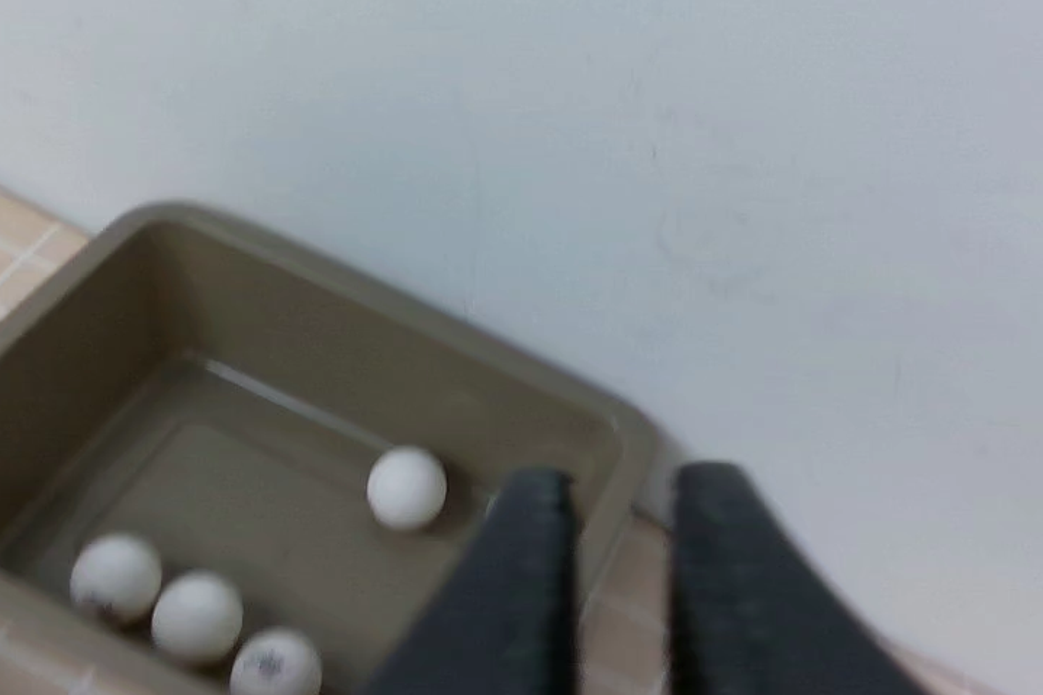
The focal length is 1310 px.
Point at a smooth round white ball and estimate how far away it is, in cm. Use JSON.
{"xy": [403, 476], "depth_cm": 66.9}
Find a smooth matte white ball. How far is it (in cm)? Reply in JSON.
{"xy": [121, 563], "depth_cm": 61.2}
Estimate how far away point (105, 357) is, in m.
0.694
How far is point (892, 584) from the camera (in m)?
0.661
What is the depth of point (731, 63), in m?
0.499
